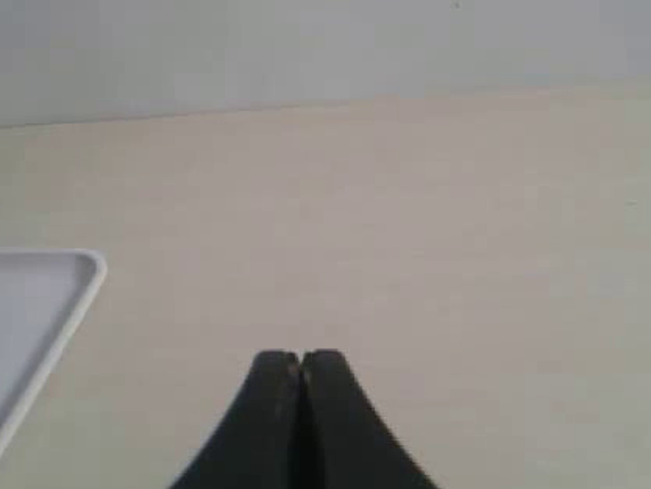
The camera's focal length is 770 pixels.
Q1. Which has the larger distance to the camera, pixel (71, 130) or pixel (239, 249)?
A1. Pixel (71, 130)

Q2. In terms of distance from the camera, does pixel (556, 221) exceed pixel (261, 47)? (yes/no)
A2. No

Q3. Does the camera see pixel (442, 280) from a shorter distance than pixel (100, 208)? (yes/no)
A3. Yes

Q4. What's the straight distance from pixel (556, 221) over to pixel (100, 208)?
A4. 321 millimeters

Q5. What is the Euclidean distance between pixel (442, 280) and pixel (261, 47)?
A5. 301 millimeters

Q6. What's the z-distance of pixel (211, 239) from the camera?
A6. 520 millimeters

